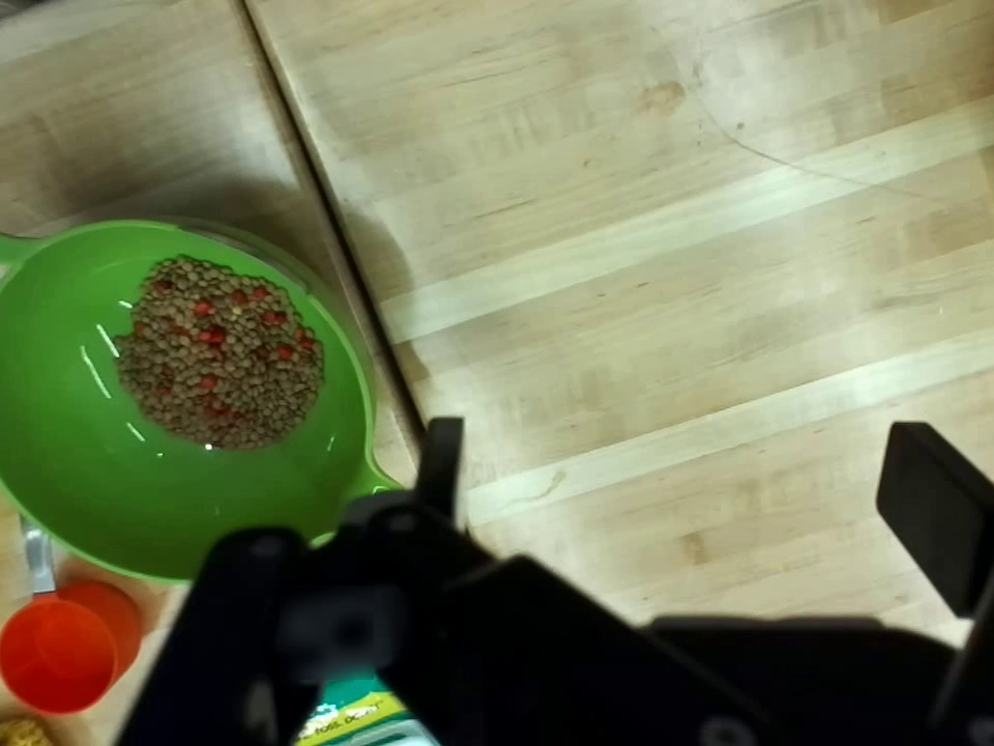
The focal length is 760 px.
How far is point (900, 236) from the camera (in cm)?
43.7
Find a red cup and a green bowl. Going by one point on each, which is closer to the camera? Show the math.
Red cup: at (70, 638), depth ≈ 48.0 cm
Green bowl: at (130, 490), depth ≈ 41.4 cm
Compare the depths: 41.4 < 48.0
Answer: green bowl
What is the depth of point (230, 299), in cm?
41.3
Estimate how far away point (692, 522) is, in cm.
49.7
